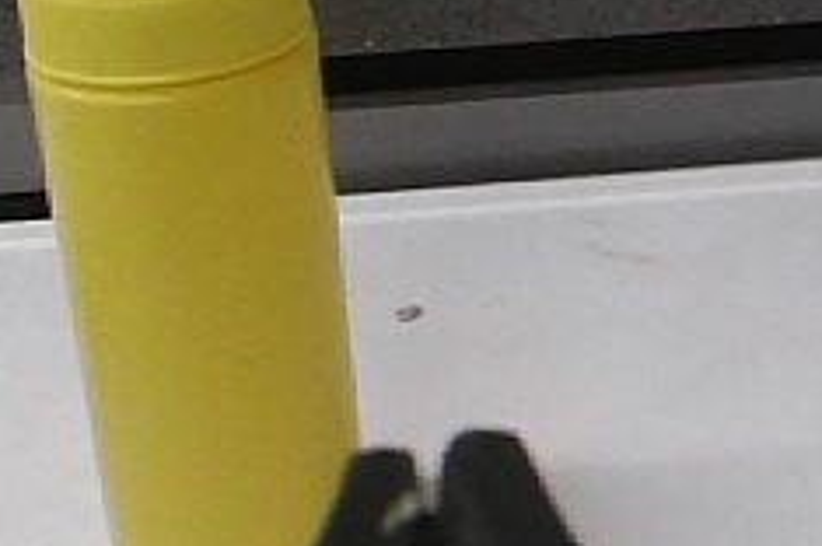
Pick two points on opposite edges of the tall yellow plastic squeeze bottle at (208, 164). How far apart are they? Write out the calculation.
True size ≈ 5.9 cm
Edges: (51, 193), (330, 143)
Size in pixels = √((330 − 51)² + (193 − 143)²) = 283 px
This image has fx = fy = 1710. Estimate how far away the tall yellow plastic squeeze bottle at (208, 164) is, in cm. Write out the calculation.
Distance from the camera = focal length × true size / size in pixels = 1710 × 5.9 / 283 = 35.7 cm
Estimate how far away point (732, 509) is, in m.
0.42
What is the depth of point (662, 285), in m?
0.53
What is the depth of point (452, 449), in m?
0.12
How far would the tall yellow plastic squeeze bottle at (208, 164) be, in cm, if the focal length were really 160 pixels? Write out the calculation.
Distance from the camera = focal length × true size / size in pixels = 160 × 5.9 / 283 = 3.3 cm
